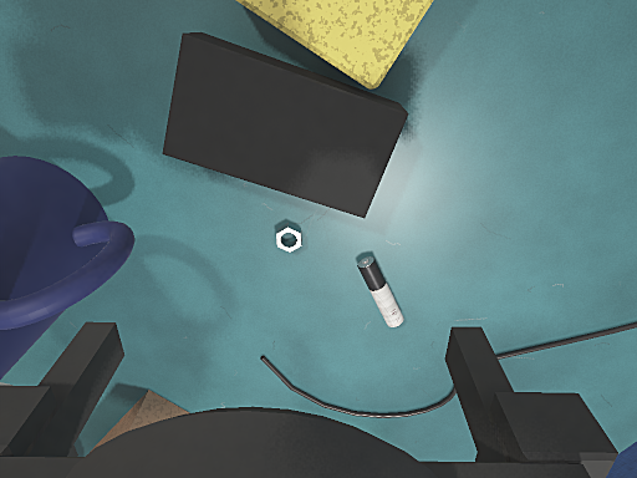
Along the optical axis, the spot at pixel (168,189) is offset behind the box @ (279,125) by 45mm.
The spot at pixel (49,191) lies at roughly 197mm from the camera.
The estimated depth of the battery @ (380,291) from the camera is 232mm.
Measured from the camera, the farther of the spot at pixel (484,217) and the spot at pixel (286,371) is the spot at pixel (286,371).
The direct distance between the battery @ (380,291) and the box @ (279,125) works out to 107mm.
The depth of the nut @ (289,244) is 228mm.
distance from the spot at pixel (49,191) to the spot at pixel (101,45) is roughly 71mm
